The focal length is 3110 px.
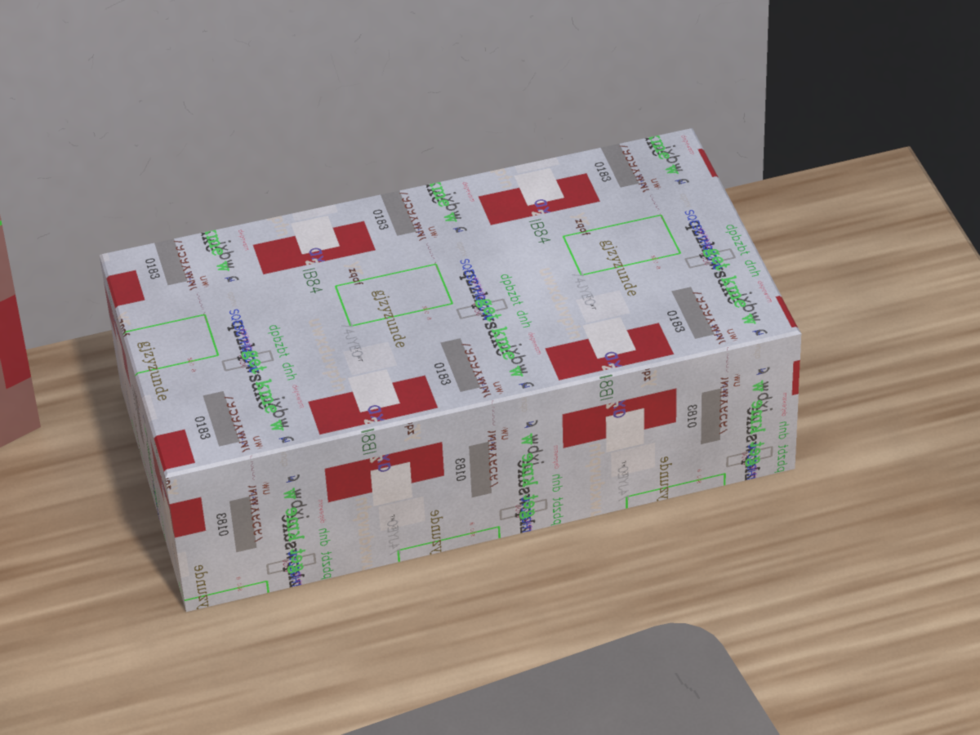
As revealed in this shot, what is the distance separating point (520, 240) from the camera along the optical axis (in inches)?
35.69

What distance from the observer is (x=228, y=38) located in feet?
3.615

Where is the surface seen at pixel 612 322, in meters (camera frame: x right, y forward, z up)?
(0.035, 0.880, 0.013)

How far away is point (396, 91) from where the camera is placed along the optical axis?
114.1 cm

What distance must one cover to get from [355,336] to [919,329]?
0.610ft

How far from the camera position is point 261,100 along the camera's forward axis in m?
1.125

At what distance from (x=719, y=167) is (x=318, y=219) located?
1.088 ft

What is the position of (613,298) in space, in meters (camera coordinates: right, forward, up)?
(0.035, 0.887, 0.020)

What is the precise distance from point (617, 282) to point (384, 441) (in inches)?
3.42

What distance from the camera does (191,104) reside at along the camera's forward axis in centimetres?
111.7

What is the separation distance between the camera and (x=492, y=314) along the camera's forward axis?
884mm

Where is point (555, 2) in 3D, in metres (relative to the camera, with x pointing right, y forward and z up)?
(0.024, 1.135, 0.133)

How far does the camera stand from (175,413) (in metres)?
0.860

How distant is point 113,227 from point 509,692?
1.154ft

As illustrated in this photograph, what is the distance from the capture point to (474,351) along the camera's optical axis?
874mm

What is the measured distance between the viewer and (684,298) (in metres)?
0.886

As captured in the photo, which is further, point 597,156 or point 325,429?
point 597,156

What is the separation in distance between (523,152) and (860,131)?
126.1 cm

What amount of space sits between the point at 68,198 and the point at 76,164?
0.015 meters
